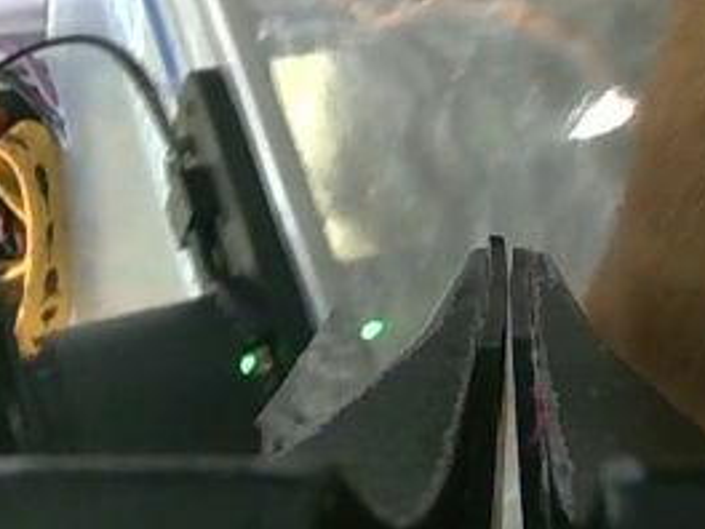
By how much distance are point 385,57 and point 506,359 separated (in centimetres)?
13.8

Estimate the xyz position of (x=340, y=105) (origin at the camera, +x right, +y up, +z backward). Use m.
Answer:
(-0.003, 0.040, -0.266)

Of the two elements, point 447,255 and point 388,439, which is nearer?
point 388,439

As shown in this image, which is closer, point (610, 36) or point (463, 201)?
point (610, 36)

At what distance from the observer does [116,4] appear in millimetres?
454

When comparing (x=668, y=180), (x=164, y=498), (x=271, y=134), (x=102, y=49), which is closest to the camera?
(x=164, y=498)

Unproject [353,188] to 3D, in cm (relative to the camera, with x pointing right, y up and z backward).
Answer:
(0.1, 1.9, -26.8)

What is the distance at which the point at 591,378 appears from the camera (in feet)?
0.317

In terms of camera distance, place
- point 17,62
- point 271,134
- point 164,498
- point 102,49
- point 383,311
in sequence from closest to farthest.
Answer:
1. point 164,498
2. point 383,311
3. point 271,134
4. point 102,49
5. point 17,62

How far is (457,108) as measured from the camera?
0.687 feet

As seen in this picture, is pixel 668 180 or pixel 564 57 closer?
pixel 668 180

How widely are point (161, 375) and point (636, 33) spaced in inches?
7.58

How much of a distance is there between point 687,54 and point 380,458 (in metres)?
0.072

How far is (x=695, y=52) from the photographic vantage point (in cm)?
12.4

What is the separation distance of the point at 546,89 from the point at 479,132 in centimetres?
2.7

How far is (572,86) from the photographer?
171 mm

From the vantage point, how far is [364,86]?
0.249 m

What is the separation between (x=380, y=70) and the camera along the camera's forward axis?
0.240 m

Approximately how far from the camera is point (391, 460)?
8.0 centimetres

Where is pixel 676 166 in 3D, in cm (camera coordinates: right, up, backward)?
(4.2, 1.2, -13.2)

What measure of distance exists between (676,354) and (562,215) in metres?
0.049

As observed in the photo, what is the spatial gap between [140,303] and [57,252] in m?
0.174

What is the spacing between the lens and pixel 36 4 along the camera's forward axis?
2.114ft
